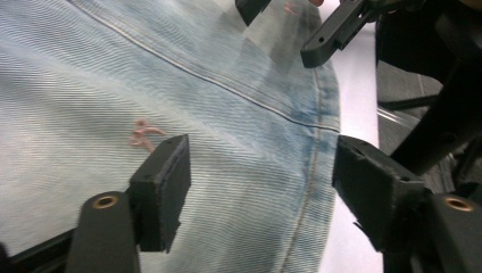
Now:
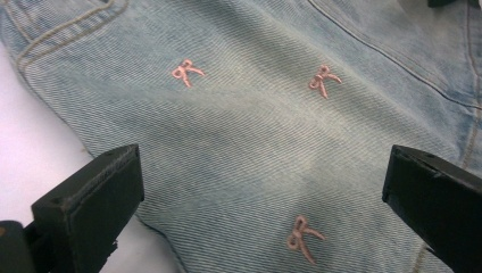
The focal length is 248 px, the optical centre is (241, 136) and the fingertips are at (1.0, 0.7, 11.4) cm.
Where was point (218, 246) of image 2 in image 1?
out of view
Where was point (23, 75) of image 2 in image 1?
out of view
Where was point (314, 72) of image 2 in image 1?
[130, 127]
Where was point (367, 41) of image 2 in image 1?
[201, 73]
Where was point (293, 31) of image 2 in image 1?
[103, 78]
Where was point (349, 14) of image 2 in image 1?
[180, 44]
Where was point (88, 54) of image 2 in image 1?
out of view
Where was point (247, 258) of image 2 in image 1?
out of view
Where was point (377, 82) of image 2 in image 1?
[217, 119]
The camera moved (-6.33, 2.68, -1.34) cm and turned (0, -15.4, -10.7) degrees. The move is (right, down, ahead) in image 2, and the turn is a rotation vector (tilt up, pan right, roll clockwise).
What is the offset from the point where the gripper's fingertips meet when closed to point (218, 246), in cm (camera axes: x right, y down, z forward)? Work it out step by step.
Same point in image 1: out of view, so can't triangulate
Depth by eye ≈ 9.1 cm
Right of the camera = (x - centre x) · depth / focal length = (218 - 241) · 9.1 / 248 = -0.8 cm
Down from the camera = (y - centre y) · depth / focal length = (246 - 136) · 9.1 / 248 = 4.0 cm
Offset = (right, down, depth) - fingertips = (-0.8, 4.0, 9.1) - (1.0, 0.7, 11.4) = (-1.8, 3.3, -2.3) cm
Between the fingers? no
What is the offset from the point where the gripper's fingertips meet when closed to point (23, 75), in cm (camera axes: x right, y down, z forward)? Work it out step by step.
Same point in image 1: out of view, so can't triangulate
Depth by eye ≈ 11.3 cm
Right of the camera ≈ -10.1 cm
Down from the camera ≈ -2.8 cm
Offset = (right, down, depth) - fingertips = (-10.1, -2.8, 11.3) - (1.0, 0.7, 11.4) = (-11.1, -3.5, -0.1) cm
Between the fingers? no
